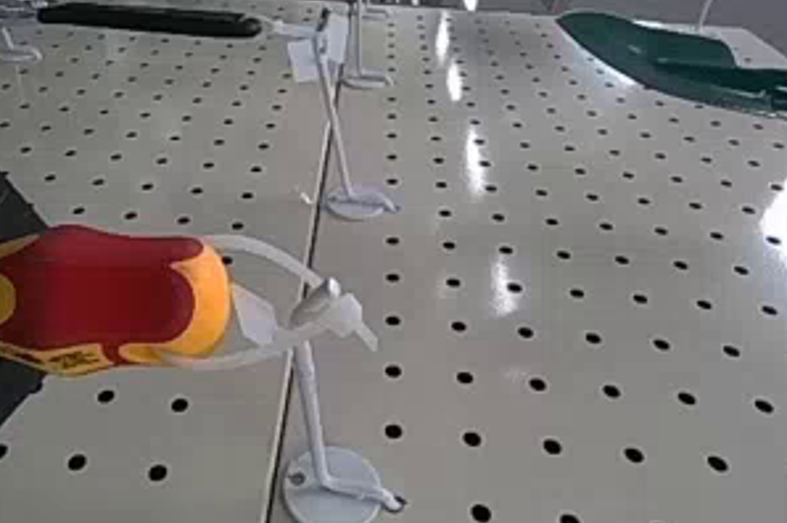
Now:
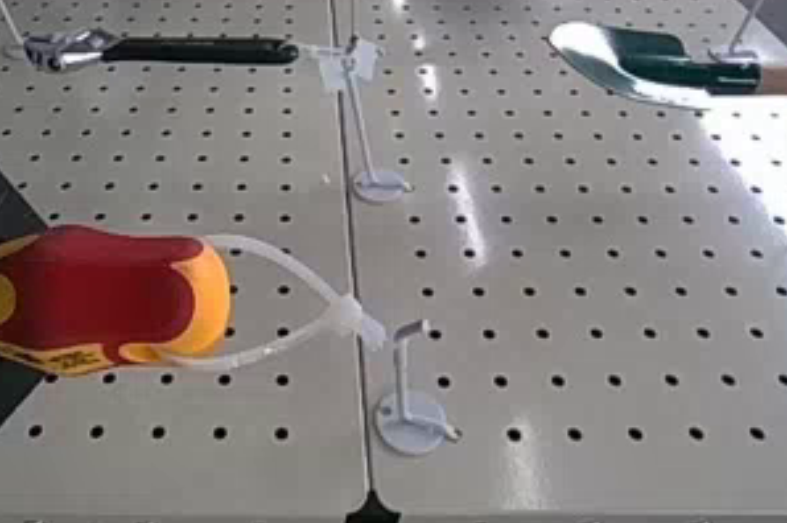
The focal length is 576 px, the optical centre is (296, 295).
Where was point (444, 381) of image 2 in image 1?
[394, 431]
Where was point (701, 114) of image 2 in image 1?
[758, 165]
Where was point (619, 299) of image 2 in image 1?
[644, 352]
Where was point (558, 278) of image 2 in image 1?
[564, 320]
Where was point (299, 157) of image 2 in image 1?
[272, 168]
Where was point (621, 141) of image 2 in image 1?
[658, 183]
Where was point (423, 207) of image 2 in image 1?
[406, 229]
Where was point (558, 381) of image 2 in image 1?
[552, 447]
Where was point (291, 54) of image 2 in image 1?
[251, 28]
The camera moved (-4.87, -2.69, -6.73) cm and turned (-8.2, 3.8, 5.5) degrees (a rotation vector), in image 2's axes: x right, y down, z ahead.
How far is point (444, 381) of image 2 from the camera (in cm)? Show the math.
Match in image 1: (394, 431)
Lens distortion: small
Corrected for the turn = (394, 431) rotated by (8.2, -3.8, -5.5) degrees = (362, 338)
Shift in x = 362 - 444 = -82 px
Pixels from centre = 362 - 296 = 66 px
Depth = (focal length × move right - pixels from centre × move ahead) / shift = (576 × (-4.87) - 66 × (-6.73)) / (-82) = (-2805.12 - (-444.18)) / (-82) = -2360.94 / (-82) = 28.8 cm
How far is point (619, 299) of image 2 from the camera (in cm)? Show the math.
Match in image 1: (644, 352)
Lens distortion: small
Corrected for the turn = (644, 352) rotated by (8.2, -3.8, -5.5) degrees = (594, 238)
Shift in y = 238 - 299 = -61 px
Pixels from centre = 238 - 295 = -57 px
Depth = (focal length × move down - pixels from centre × move ahead) / shift = (576 × (-2.69) - (-57) × (-6.73)) / (-61) = (-1549.44 - 383.61) / (-61) = -1933.05 / (-61) = 31.7 cm
